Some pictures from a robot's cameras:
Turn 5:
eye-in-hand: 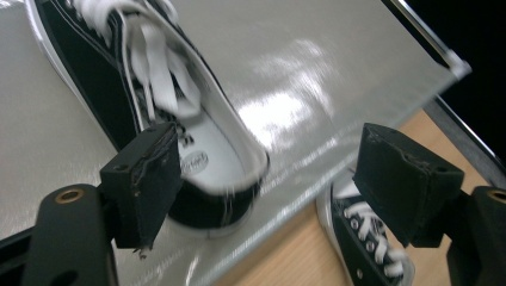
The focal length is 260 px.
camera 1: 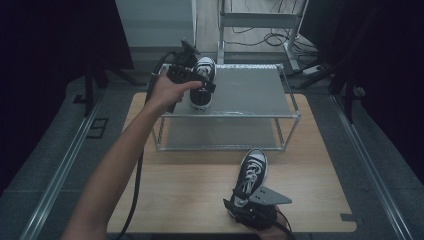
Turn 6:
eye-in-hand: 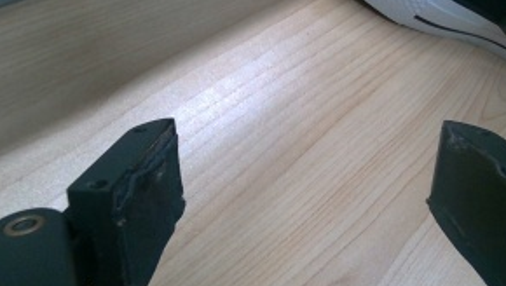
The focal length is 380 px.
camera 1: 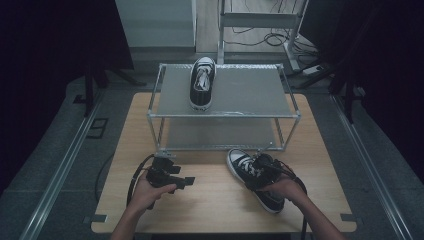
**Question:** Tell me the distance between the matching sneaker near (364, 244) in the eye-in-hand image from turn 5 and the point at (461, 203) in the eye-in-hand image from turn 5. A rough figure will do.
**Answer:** 0.30 m.

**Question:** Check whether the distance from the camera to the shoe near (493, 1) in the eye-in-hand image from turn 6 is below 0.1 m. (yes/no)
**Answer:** No.

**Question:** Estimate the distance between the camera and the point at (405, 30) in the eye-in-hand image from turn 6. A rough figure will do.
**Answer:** 0.24 m.

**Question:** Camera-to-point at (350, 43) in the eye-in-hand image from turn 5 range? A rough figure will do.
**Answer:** 0.53 m.

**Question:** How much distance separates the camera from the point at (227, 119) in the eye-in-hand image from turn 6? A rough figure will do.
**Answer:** 0.18 m.

